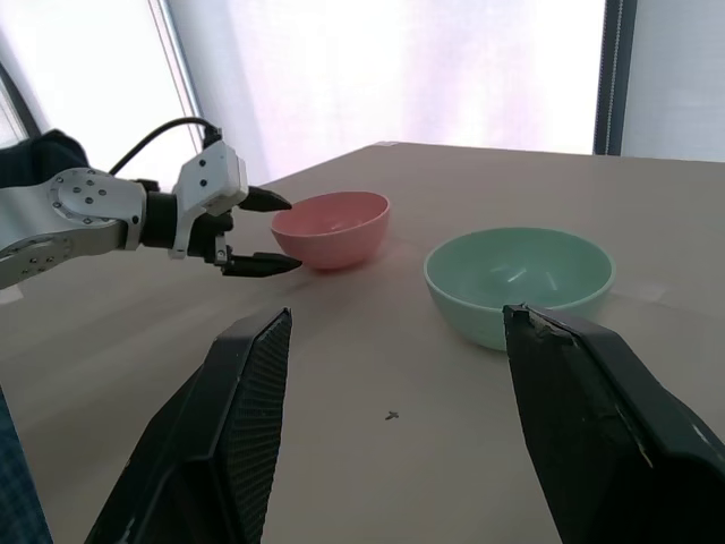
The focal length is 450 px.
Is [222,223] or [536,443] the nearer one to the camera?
[536,443]

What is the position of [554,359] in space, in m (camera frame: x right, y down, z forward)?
(0.033, 0.015, 0.075)

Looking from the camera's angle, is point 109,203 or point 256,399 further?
point 109,203

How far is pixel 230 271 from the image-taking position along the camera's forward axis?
0.406 m

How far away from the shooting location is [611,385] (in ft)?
0.212

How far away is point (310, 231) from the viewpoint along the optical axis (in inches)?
19.95

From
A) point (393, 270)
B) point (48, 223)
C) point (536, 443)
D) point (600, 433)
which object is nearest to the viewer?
point (600, 433)

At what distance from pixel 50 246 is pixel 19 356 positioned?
0.570 feet

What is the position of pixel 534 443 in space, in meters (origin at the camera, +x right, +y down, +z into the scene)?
(0.034, 0.033, 0.085)

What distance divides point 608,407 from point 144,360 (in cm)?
40.7

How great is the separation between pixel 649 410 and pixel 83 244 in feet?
1.236

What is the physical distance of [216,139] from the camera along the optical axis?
0.354m

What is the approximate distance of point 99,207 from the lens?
1.104ft

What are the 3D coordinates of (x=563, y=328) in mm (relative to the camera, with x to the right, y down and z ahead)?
(36, 10, 78)

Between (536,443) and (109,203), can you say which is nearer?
(536,443)

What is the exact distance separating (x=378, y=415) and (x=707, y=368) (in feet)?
0.670

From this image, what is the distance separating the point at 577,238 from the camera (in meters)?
0.338

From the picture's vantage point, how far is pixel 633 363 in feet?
0.225

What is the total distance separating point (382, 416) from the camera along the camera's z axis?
0.921ft

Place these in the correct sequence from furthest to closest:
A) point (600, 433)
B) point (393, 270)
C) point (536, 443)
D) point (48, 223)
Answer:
1. point (393, 270)
2. point (48, 223)
3. point (536, 443)
4. point (600, 433)

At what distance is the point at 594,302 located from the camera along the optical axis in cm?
27.3

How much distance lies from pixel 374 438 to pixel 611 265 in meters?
0.193
